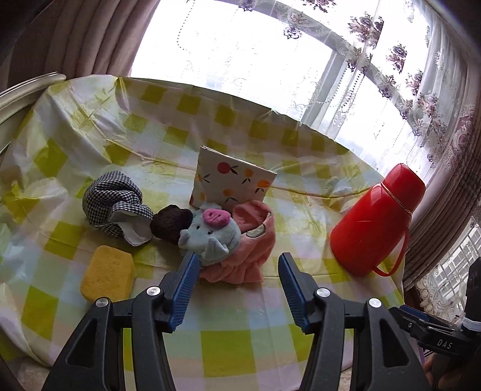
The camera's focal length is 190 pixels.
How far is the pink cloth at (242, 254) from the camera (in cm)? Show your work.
Real span: about 10.7 cm
Edge pixels: (228, 282), (268, 206)
Span in the image = sqrt((268 - 228)^2 + (282 - 206)^2) = 86 px
Depth = focal length * real span / span in the image = 190 * 10.7 / 86 = 23.6 cm
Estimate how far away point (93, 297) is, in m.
0.117
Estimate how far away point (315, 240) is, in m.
0.342
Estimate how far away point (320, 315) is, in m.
0.063
